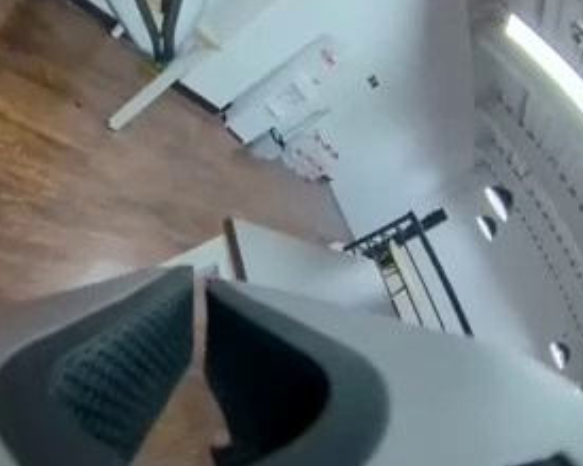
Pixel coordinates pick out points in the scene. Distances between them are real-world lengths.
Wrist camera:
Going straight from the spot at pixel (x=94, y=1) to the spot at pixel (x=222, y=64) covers 103 cm.
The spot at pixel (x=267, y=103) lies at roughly 255 cm from the camera.
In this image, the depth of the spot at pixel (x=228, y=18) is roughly 187 cm.
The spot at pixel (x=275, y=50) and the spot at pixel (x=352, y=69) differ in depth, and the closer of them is the spot at pixel (x=275, y=50).
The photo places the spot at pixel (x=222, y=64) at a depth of 206 cm.
